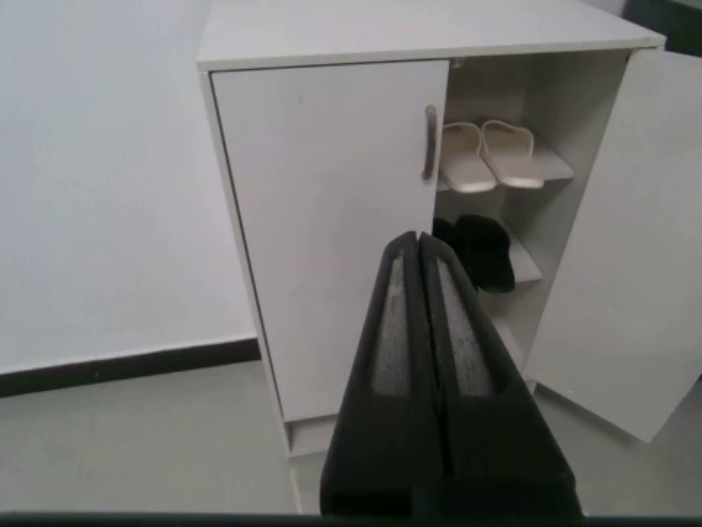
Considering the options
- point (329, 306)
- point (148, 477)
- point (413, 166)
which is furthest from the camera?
point (148, 477)

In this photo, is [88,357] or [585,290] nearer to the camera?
[585,290]

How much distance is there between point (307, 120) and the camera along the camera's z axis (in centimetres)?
44.5

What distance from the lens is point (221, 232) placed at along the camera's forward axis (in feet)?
2.64

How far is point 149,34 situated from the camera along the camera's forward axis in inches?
24.10

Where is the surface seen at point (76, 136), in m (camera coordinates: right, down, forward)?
(-0.373, -0.172, 0.676)

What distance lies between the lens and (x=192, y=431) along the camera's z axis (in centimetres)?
89.7

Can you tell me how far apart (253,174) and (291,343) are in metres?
0.25

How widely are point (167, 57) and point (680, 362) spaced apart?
0.78 meters

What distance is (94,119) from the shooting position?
26.18 inches

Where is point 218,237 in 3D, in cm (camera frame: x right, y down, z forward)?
(-21.9, -4.2, 81.3)

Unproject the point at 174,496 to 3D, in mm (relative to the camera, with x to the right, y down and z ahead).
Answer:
(-294, 391, 812)

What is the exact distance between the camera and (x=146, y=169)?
28.23 inches

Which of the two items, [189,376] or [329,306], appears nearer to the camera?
[329,306]

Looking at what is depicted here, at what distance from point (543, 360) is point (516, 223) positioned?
234 mm

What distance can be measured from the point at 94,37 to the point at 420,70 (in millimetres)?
425

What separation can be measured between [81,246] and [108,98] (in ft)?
0.84

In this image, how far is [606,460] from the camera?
846 mm

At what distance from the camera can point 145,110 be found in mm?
666

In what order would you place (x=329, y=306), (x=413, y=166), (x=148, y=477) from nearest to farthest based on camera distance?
1. (x=413, y=166)
2. (x=329, y=306)
3. (x=148, y=477)

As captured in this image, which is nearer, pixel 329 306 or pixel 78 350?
pixel 329 306

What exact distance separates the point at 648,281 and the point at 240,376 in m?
0.74

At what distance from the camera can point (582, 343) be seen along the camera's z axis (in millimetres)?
697
